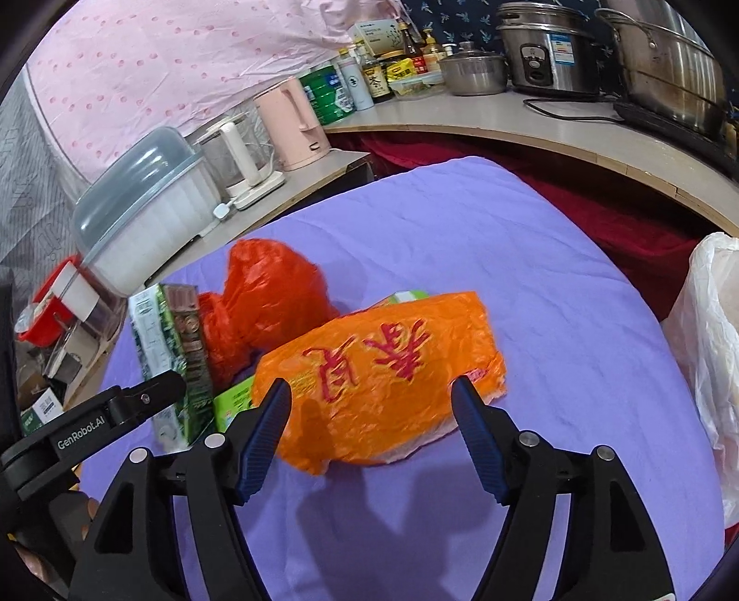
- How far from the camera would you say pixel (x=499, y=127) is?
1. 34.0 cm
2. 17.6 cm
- 1
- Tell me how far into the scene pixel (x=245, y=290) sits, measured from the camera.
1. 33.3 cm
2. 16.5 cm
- 2
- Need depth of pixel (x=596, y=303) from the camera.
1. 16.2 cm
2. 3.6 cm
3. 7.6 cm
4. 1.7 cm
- 1
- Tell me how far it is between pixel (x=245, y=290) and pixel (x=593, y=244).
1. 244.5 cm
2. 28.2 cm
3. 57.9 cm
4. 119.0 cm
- 2
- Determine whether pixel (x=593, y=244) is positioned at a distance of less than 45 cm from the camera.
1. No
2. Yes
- 2
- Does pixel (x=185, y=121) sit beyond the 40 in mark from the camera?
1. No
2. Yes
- 1
